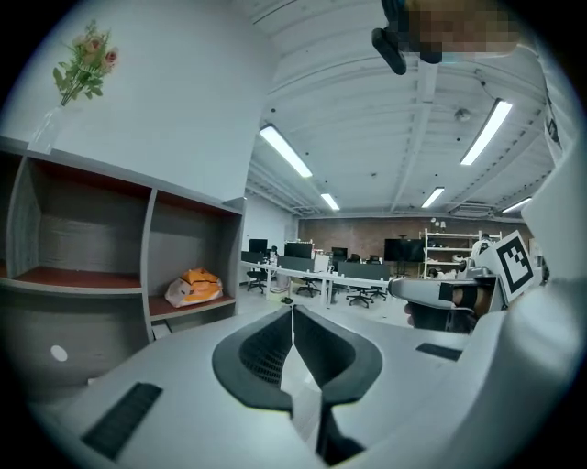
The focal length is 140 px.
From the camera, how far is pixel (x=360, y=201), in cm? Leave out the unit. 440.3
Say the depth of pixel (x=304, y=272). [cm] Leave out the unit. 253.4
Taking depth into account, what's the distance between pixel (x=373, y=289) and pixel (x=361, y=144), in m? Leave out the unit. 3.697
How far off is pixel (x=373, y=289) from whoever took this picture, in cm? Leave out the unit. 354.1
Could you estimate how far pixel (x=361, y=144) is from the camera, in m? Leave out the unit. 1.951
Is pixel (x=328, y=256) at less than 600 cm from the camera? Yep
